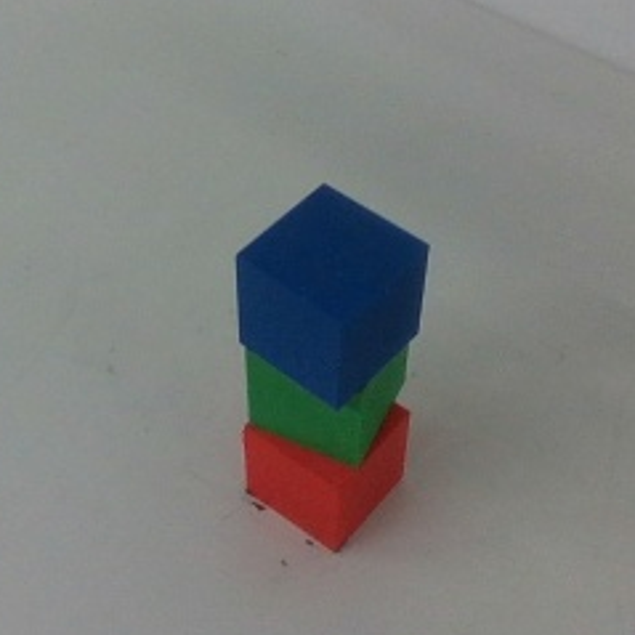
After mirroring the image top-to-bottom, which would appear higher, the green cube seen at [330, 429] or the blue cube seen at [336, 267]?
The green cube.
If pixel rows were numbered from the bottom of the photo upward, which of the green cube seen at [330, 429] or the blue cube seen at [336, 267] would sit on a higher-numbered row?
The blue cube.
